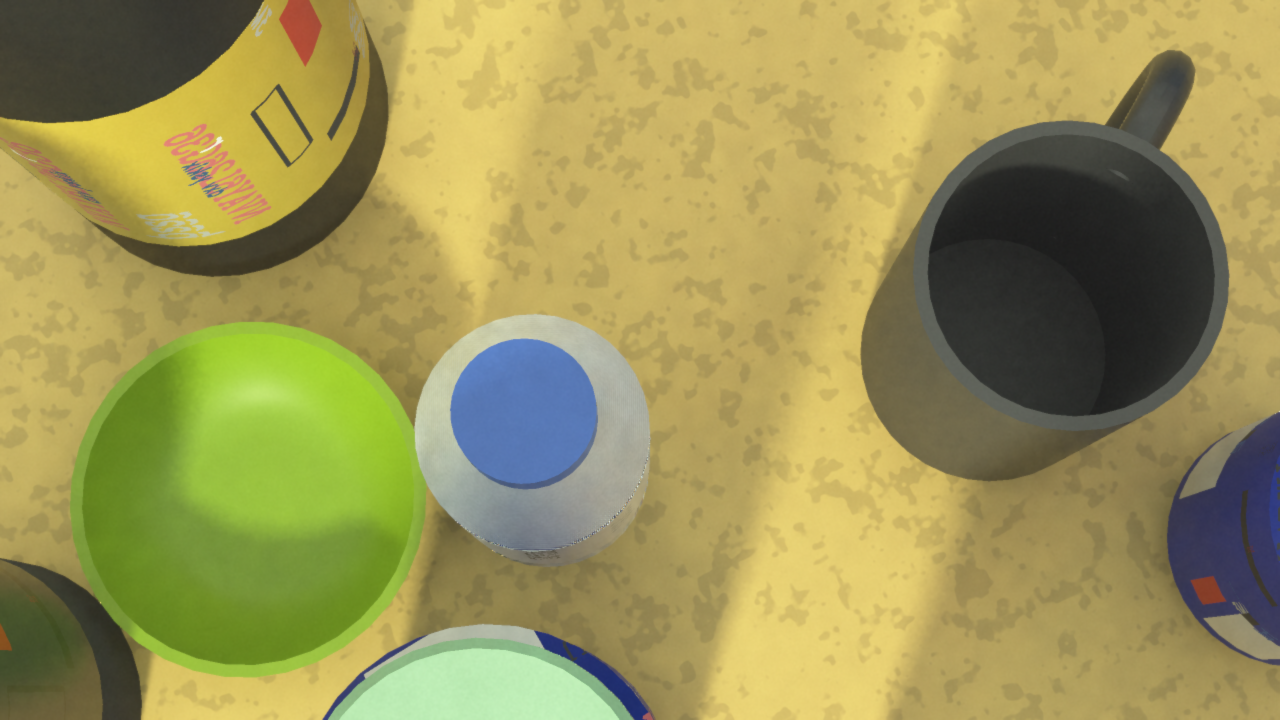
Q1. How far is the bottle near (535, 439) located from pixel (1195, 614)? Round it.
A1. 19 centimeters.

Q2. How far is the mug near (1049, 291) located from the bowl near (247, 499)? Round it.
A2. 21 centimeters.

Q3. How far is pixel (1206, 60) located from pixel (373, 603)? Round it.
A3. 26 centimeters.

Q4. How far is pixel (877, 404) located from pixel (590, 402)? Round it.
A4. 13 centimeters.

